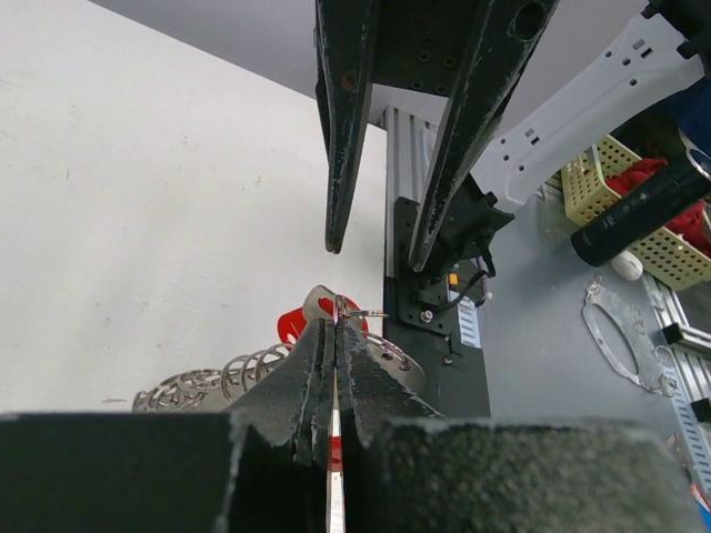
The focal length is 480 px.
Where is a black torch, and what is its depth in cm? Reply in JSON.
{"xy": [689, 178], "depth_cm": 64.9}
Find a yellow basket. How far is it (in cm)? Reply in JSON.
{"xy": [676, 261], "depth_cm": 82.6}
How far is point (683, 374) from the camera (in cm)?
73.2
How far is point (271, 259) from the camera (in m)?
0.515
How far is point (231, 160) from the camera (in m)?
0.567
